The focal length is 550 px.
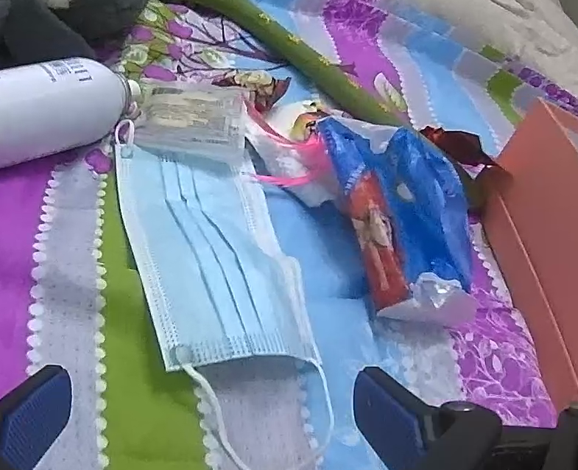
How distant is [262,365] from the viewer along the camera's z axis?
27.4 centimetres

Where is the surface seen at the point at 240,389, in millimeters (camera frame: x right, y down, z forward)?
(-23, 75, 260)

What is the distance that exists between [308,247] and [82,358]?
6.53 inches

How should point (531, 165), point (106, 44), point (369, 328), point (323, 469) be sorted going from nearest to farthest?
point (323, 469), point (369, 328), point (106, 44), point (531, 165)

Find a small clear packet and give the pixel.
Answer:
(193, 116)

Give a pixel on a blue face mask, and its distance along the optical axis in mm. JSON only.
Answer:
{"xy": [215, 256], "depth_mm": 292}

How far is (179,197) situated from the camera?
13.32 inches

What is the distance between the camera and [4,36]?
323 mm

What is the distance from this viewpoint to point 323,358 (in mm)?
294

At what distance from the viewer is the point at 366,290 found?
34.2cm

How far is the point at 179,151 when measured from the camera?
1.181 ft

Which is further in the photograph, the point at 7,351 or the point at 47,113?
the point at 47,113

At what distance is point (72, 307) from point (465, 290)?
0.229 m

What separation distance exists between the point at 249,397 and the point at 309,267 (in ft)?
0.349

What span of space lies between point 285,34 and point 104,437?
413 millimetres

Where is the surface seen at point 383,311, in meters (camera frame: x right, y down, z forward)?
(0.056, 0.044, 0.319)

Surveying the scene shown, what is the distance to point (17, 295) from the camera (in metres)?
0.241

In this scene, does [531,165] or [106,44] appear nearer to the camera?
[106,44]

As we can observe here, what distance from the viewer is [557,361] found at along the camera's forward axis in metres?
0.348

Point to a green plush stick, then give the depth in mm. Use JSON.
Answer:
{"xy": [258, 20], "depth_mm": 512}
